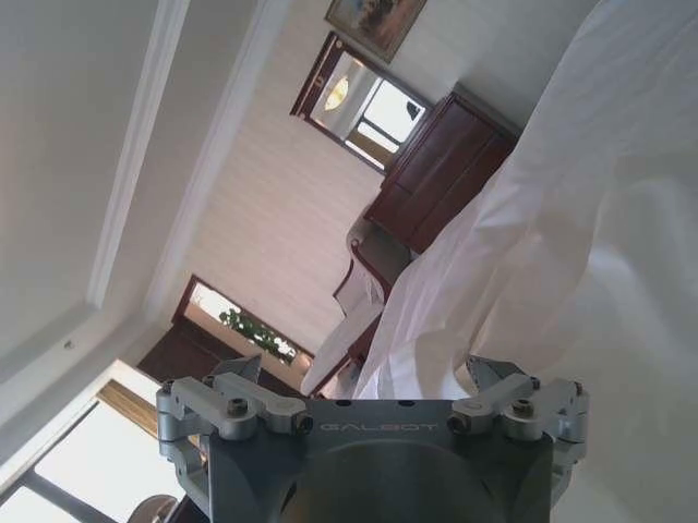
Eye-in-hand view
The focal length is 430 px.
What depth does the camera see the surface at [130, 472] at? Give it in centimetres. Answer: 480.5 cm, roughly.
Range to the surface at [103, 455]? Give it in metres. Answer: The surface at [103, 455] sits about 4.802 m away.
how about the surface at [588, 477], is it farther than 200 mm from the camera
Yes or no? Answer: Yes.
